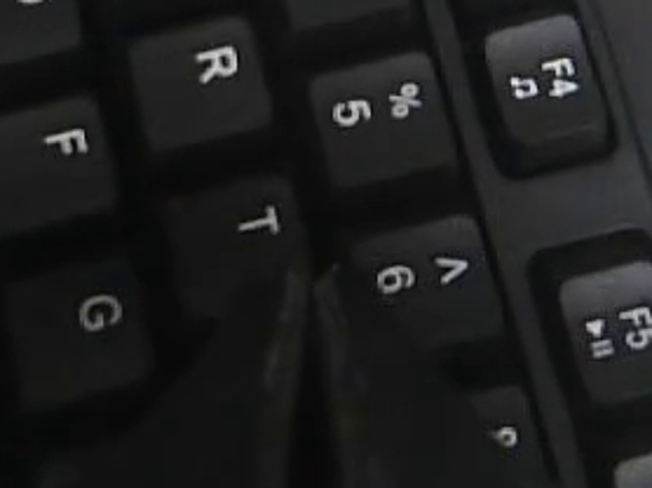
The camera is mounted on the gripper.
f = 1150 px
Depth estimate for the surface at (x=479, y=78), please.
Roughly 5.1 inches

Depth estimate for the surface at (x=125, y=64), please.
Roughly 5.1 inches

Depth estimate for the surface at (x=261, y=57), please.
Roughly 5.1 inches

